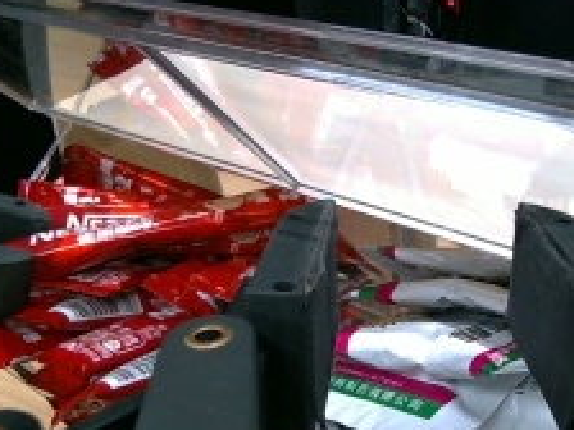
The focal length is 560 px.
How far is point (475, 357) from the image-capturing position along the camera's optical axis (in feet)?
0.460

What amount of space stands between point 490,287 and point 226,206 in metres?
0.098

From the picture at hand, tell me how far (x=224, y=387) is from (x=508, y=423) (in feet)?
0.368

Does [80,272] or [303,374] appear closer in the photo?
[303,374]

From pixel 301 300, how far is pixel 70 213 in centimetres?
16.2

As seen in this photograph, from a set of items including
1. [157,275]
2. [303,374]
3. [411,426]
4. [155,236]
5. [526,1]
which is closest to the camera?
[303,374]

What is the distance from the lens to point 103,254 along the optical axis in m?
0.193

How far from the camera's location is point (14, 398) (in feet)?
1.473

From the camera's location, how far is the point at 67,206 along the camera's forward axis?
0.720 feet

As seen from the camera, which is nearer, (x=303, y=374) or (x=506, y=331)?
(x=303, y=374)

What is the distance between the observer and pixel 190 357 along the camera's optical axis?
69 mm

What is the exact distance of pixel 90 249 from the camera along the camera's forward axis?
0.628 feet

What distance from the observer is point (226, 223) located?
0.672 ft

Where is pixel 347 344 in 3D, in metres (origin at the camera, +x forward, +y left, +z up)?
(0.171, -0.019, -0.040)

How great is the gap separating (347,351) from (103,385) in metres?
0.068

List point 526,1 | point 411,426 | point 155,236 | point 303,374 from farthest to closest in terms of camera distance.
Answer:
point 526,1 > point 155,236 > point 411,426 > point 303,374

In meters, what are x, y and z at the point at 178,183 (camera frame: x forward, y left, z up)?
(0.235, 0.042, 0.013)

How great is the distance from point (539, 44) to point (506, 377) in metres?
1.575

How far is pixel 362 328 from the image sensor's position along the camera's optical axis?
0.568ft

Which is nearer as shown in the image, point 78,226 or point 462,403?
point 462,403

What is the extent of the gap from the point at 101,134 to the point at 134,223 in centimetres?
5.2

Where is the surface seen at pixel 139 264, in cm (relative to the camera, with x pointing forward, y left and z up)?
(20.1, 4.9, -1.7)

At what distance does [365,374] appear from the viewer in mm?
168
